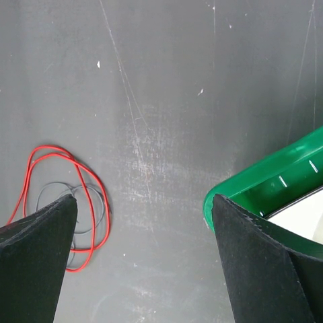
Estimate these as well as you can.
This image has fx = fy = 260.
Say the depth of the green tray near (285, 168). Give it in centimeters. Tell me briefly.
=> Maybe 15.6 cm.
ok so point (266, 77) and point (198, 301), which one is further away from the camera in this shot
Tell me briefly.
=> Point (198, 301), by depth.
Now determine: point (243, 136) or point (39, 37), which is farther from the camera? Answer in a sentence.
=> Point (39, 37) lies farther out.
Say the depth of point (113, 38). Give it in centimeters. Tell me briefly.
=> Approximately 25.7 cm.
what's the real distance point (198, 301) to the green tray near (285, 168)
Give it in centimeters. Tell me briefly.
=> About 18.6 cm.
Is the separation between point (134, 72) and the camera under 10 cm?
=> nope
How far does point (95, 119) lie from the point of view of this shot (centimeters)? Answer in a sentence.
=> I'd say 28.5 cm.
